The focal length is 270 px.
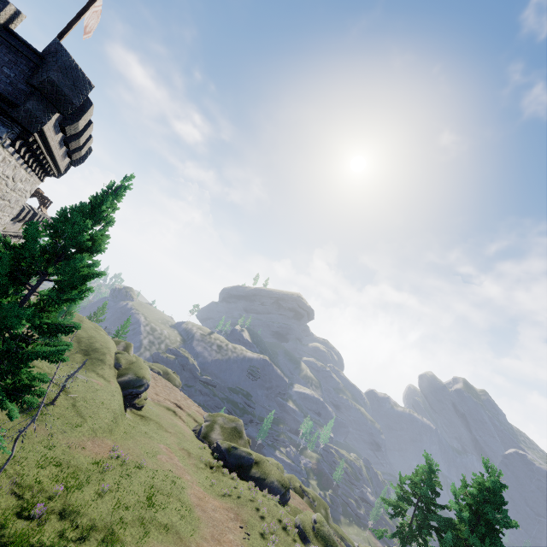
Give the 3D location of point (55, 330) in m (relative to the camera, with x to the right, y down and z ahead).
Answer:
(-8.17, 2.13, 10.27)

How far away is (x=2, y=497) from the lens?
45.0ft

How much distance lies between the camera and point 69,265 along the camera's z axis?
30.8 ft

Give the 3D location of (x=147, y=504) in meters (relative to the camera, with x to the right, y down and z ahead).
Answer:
(-8.79, 16.13, 19.08)

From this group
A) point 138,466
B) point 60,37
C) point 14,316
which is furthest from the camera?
point 138,466

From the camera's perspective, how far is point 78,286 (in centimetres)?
986

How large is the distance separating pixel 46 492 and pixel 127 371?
28362 mm

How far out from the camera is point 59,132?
1336 centimetres

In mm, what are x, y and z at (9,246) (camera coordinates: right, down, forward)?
(-8963, -915, 9297)

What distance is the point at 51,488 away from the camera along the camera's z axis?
52.5 ft

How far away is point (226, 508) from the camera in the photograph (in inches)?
981

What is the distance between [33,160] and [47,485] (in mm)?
18604

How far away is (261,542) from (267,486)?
32.0ft

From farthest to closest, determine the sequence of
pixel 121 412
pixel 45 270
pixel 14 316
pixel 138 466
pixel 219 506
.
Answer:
pixel 121 412 > pixel 219 506 > pixel 138 466 > pixel 45 270 > pixel 14 316

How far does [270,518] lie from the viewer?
2500 cm

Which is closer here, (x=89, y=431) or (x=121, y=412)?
(x=89, y=431)

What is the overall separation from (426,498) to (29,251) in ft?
97.3

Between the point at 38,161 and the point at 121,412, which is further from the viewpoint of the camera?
the point at 121,412

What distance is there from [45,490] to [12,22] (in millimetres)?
22690

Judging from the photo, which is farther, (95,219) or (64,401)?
(64,401)

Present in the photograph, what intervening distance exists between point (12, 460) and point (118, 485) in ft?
23.4

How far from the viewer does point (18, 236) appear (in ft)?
122

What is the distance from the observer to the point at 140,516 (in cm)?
1758
